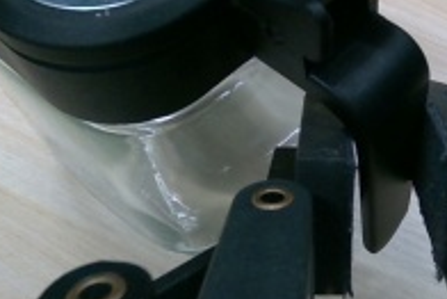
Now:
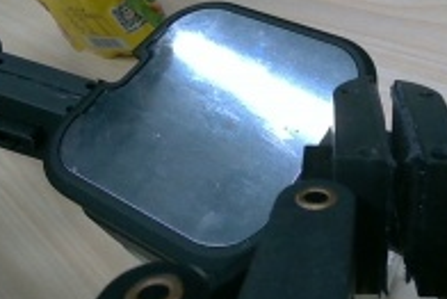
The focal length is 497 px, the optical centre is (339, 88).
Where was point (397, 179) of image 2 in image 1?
on the gripper
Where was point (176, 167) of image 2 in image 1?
moved
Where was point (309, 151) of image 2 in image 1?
on the gripper
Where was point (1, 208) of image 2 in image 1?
out of view
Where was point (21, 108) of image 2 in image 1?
out of view
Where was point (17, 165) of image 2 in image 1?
out of view
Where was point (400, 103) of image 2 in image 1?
on the gripper
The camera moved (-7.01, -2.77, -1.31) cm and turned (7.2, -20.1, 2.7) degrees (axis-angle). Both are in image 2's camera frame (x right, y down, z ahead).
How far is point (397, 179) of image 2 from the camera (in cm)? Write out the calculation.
In image 1: it moves with the camera, so can't triangulate
Estimated depth ≈ 8.8 cm
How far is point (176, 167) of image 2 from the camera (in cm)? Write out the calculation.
In image 1: it moved, so can't triangulate
Estimated depth ≈ 11.2 cm
